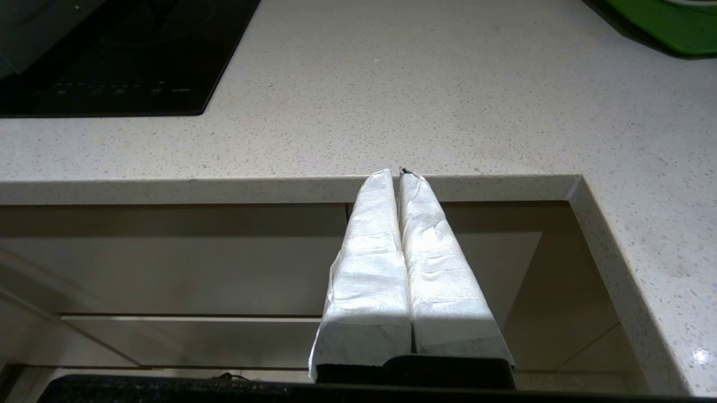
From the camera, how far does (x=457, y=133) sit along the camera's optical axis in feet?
1.11

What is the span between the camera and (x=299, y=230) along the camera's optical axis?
35.4 cm

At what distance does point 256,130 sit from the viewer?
0.36m

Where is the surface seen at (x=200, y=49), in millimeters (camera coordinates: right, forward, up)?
(-201, 448, 192)

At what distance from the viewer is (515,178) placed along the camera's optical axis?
30.3 centimetres

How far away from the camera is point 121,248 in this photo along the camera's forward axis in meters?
0.39

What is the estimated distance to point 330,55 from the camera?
441 millimetres

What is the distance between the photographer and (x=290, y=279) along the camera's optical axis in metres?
0.44

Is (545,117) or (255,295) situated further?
(255,295)

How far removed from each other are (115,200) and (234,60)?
221 millimetres

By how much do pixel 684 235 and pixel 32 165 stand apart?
1.789 feet

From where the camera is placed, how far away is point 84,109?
380 millimetres

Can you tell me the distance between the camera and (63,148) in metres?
0.34

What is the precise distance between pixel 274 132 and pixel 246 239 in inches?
4.43

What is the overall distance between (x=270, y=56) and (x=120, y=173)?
0.23 m

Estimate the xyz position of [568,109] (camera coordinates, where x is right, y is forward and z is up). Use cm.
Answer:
(20.4, 35.1, 9.1)

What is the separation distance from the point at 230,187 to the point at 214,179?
0.01 meters

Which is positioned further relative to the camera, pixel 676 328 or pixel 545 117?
pixel 545 117

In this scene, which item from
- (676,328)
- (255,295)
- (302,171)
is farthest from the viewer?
(255,295)

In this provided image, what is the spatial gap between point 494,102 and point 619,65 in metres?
0.16

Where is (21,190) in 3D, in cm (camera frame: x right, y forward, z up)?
(-30.5, 32.1, 1.2)

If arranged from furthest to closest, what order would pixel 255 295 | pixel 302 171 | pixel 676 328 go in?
1. pixel 255 295
2. pixel 302 171
3. pixel 676 328
